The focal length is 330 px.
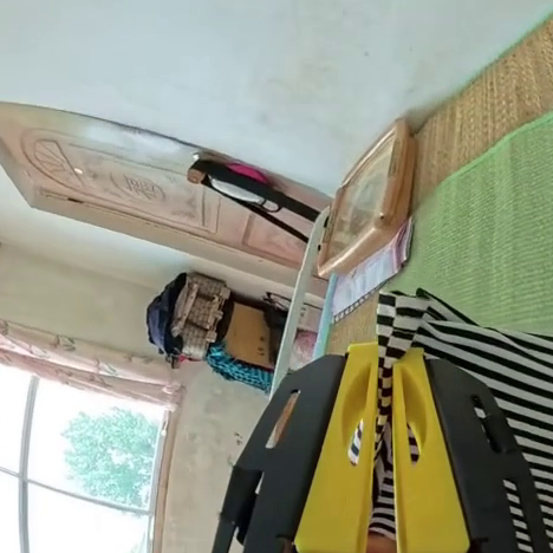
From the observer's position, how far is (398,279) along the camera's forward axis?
0.672 m

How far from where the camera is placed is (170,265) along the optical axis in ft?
8.350

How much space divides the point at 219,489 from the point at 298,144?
305.1cm

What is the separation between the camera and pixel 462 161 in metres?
0.574

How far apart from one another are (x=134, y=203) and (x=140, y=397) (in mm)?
1804

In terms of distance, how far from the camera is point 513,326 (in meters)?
0.331

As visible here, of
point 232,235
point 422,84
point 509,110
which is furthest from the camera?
point 232,235

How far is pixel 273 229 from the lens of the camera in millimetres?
1796

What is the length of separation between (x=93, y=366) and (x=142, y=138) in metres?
2.350

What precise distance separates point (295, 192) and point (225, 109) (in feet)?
1.418

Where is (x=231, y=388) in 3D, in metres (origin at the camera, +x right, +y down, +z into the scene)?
(-0.474, 1.045, 3.127)

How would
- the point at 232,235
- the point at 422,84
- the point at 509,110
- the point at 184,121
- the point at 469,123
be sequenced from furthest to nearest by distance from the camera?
the point at 232,235 → the point at 184,121 → the point at 422,84 → the point at 469,123 → the point at 509,110

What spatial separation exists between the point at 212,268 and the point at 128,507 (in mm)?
2585

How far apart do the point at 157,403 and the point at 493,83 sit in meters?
3.241

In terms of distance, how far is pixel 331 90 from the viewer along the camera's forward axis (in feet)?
2.812

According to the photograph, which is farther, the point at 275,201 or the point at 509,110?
the point at 275,201

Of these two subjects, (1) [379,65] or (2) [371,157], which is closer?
(1) [379,65]

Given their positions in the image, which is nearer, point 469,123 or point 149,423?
point 469,123

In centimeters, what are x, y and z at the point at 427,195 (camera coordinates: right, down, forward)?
(31.4, -18.9, 67.0)

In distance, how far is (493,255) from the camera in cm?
41.4

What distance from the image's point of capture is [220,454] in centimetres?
293.7

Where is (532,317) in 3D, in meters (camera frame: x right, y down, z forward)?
(0.296, 0.036, 0.306)

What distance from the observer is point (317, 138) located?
1.049 metres
